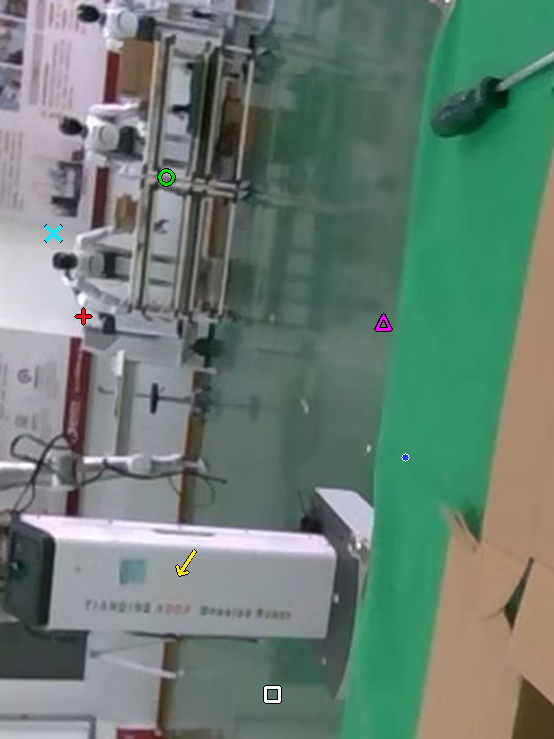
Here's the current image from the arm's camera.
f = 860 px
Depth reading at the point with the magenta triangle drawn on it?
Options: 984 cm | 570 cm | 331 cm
331 cm
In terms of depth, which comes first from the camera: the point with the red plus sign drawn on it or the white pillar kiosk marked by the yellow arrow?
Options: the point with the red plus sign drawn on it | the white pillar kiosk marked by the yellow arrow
the white pillar kiosk marked by the yellow arrow
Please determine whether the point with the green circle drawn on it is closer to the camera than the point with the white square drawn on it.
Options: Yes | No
No
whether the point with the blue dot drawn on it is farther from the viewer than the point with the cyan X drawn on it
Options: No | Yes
No
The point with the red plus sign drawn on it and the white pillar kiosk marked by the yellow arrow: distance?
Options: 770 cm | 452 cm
452 cm
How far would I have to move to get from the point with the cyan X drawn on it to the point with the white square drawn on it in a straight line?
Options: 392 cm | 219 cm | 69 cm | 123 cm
392 cm
